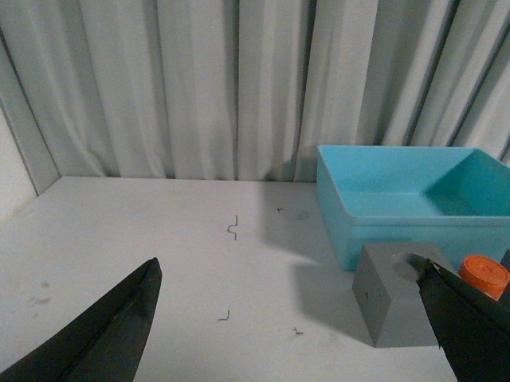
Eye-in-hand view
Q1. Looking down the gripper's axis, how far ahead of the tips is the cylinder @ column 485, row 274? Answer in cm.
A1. 18.3 cm in the pointing direction.

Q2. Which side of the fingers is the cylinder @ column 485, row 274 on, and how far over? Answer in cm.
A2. 25.0 cm to the right or so.

